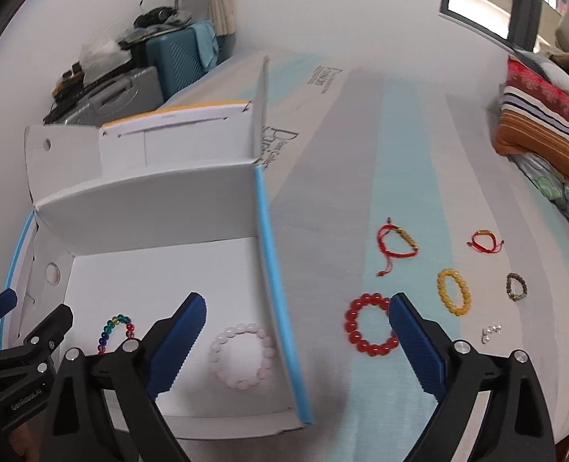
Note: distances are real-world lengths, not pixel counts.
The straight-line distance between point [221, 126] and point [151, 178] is 0.246 metres.
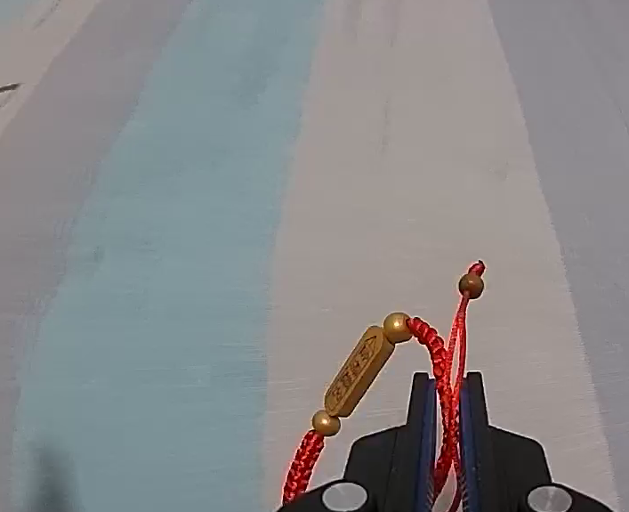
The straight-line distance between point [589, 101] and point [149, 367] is 0.323 metres.
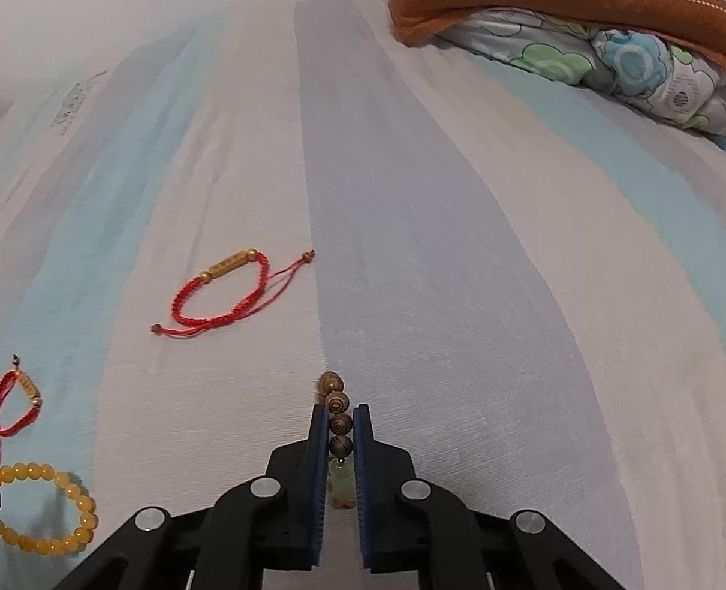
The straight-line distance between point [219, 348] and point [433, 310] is 0.128 metres.
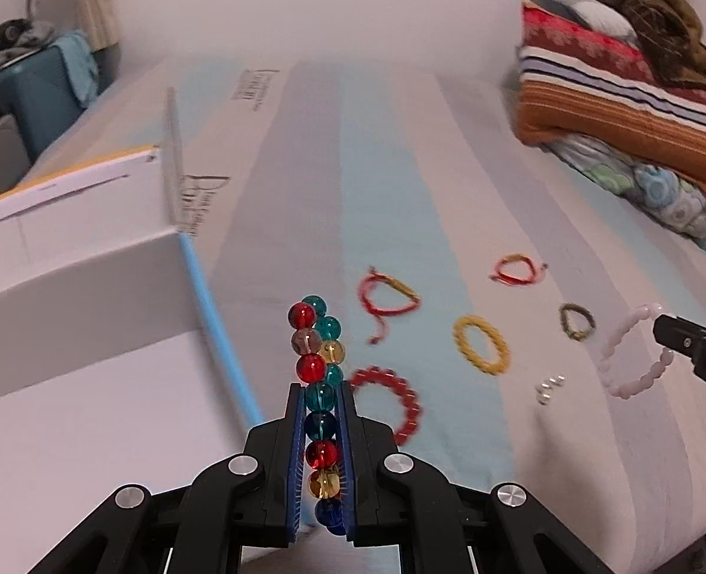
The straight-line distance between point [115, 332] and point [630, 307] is 0.680 metres.
